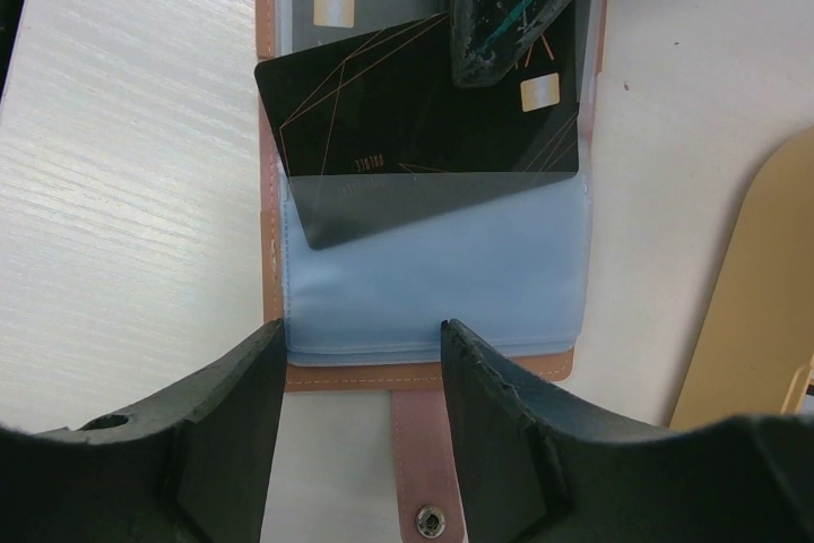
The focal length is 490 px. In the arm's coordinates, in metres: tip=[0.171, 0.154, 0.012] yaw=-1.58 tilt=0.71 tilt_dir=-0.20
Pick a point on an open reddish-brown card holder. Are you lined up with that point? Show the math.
Open reddish-brown card holder: at (433, 293)
Where the gripper would land, going straight down: (362, 328)
Gap right in the image ≈ 0.022 m
Gap up in the image ≈ 0.010 m
Image right, in the arm's axes = (cos(yaw), sin(yaw)) = (cos(-1.58), sin(-1.58)) = (-0.009, -1.000)
Image up, in the arm's axes = (-sin(yaw), cos(yaw)) = (1.000, -0.009)
Move = gap right × image right + gap up × image up = 0.022 × (-0.009, -1.000) + 0.010 × (1.000, -0.009) = (0.010, -0.022) m
Goal = tip + move = (0.171, 0.154) + (0.010, -0.022) = (0.181, 0.132) m
Distance to move = √(0.010² + (-0.022)²) = 0.024 m
Lined up (within 0.02 m)? 0.024 ≥ 0.02, so no
